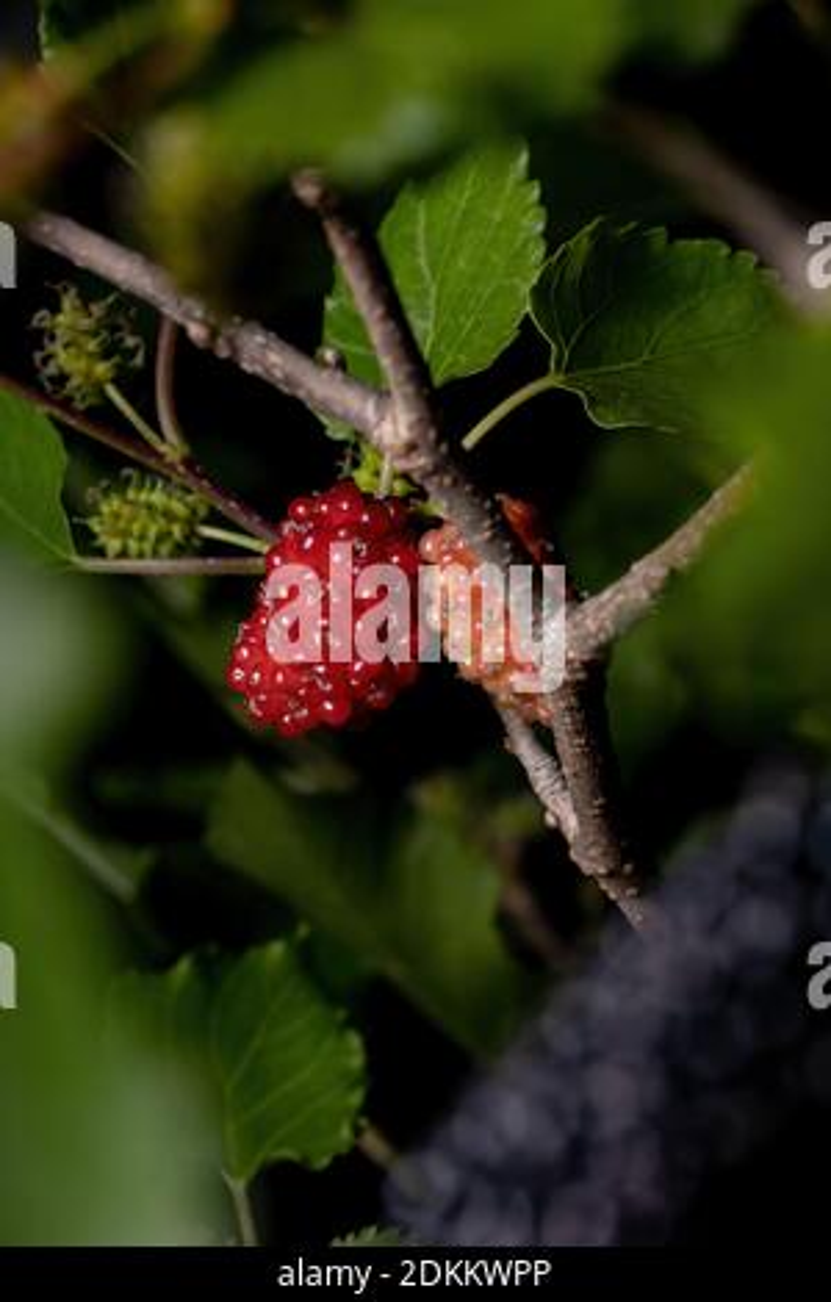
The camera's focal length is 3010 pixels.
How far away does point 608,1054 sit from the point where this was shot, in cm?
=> Estimated at 22 cm.
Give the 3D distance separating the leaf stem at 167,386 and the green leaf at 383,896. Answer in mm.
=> Straight line: 105 mm.
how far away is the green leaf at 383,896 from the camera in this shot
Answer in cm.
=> Roughly 34 cm from the viewpoint.
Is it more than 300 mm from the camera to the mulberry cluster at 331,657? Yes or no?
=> no
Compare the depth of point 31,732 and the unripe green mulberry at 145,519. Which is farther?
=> That would be point 31,732.
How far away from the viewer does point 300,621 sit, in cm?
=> It's roughly 25 cm from the lens.
